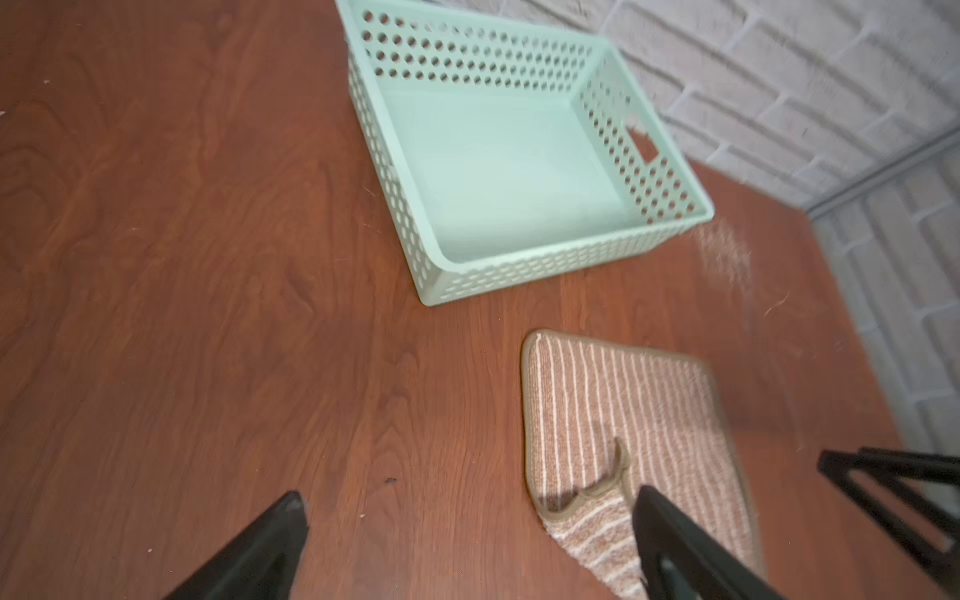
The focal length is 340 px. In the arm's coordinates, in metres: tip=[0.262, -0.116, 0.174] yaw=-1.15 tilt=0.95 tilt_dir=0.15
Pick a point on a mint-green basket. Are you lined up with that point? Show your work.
Mint-green basket: at (498, 109)
Where the gripper would land if lowered straight down: (391, 481)
Error right in the picture ≈ 0.087 m
Error up in the picture ≈ 0.380 m
Picture right, in the arm's axes = (cos(yaw), sin(yaw)) = (cos(-1.15), sin(-1.15)) = (0.408, -0.913)
Picture up, in the arm's axes = (-sin(yaw), cos(yaw)) = (0.913, 0.408)
Move = error right · picture right + error up · picture up = 0.087 · (0.408, -0.913) + 0.380 · (0.913, 0.408) = (0.382, 0.076) m
New position = tip + move = (0.262, -0.116) + (0.382, 0.076) = (0.644, -0.040) m
Distance to move = √(0.382² + 0.076²) = 0.389 m
Lined up (within 0.02 m)? 0.389 ≥ 0.02, so no
